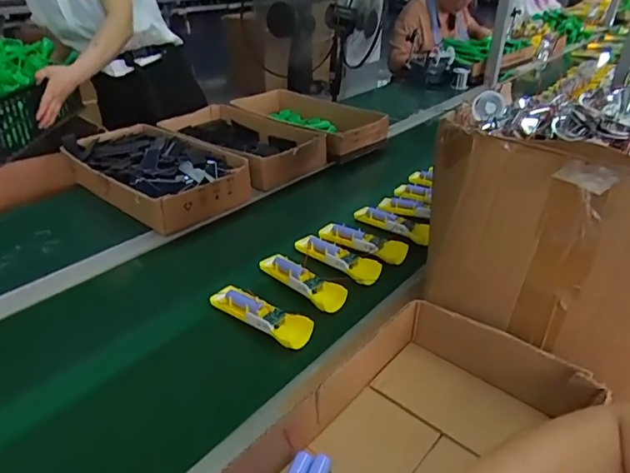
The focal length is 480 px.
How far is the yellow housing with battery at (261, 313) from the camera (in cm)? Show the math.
Edge pixels: (210, 296), (310, 338)
Physical size ≈ 15.3 cm
Size in the image = sqrt((310 - 210)^2 + (338 - 296)^2) = 108 px
Distance from the camera = focal length * physical size / size in the image = 480 * 15.3 / 108 = 68.0 cm
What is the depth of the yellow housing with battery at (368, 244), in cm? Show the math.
Edge pixels: (319, 229), (406, 258)
Physical size ≈ 16.0 cm
Size in the image = sqrt((406 - 319)^2 + (258 - 229)^2) = 92 px
Distance from the camera = focal length * physical size / size in the image = 480 * 16.0 / 92 = 83.5 cm
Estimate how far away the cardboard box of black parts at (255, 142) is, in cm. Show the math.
Edge pixels: (159, 121), (319, 168)
Physical size ≈ 41.0 cm
Size in the image = sqrt((319 - 159)^2 + (168 - 121)^2) = 167 px
Distance from the camera = focal length * physical size / size in the image = 480 * 41.0 / 167 = 117.8 cm
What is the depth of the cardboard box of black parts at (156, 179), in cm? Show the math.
Edge pixels: (65, 137), (243, 203)
Physical size ≈ 39.3 cm
Size in the image = sqrt((243 - 65)^2 + (203 - 137)^2) = 190 px
Distance from the camera = focal length * physical size / size in the image = 480 * 39.3 / 190 = 99.3 cm
